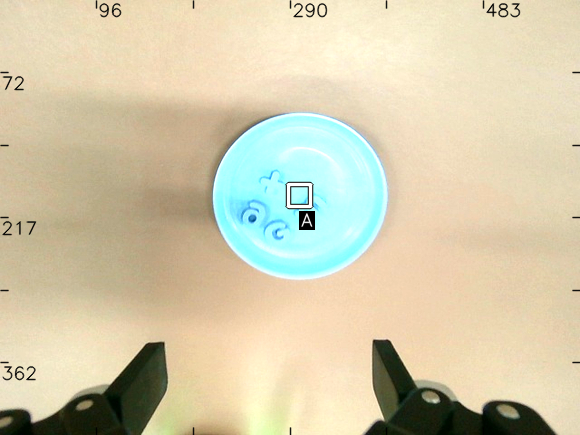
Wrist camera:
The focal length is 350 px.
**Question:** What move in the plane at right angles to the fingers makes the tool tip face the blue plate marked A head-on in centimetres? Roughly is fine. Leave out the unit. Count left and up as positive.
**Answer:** -2, +6

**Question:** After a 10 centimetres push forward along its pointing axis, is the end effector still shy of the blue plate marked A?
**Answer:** yep

